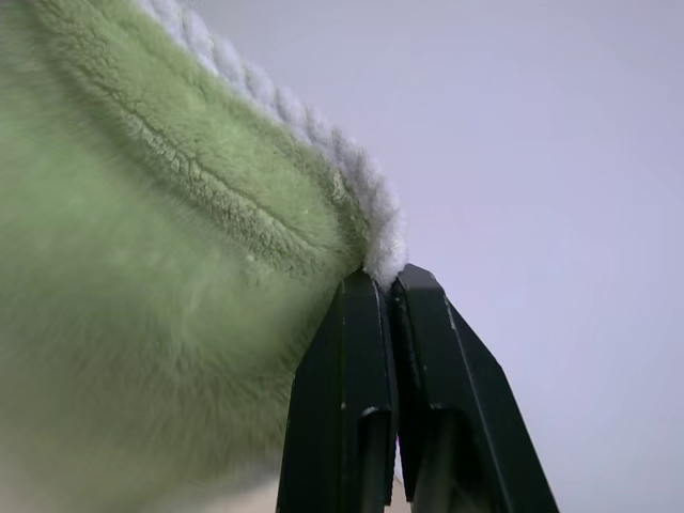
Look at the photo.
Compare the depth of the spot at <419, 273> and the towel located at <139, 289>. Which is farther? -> Of the pair the spot at <419, 273> and the towel located at <139, 289>, the one farther out is the towel located at <139, 289>.
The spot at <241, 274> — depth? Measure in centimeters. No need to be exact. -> Relative to the camera, the spot at <241, 274> sits at a depth of 10cm.
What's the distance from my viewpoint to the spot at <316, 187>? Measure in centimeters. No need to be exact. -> Measured from the camera, the spot at <316, 187> is 10cm away.
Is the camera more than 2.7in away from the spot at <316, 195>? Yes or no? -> yes
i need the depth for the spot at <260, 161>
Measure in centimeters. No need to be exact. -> Seen from the camera, the spot at <260, 161> lies at a depth of 10cm.
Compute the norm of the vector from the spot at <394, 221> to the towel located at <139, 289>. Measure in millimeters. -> Measured point to point, the spot at <394, 221> and the towel located at <139, 289> are 62mm apart.
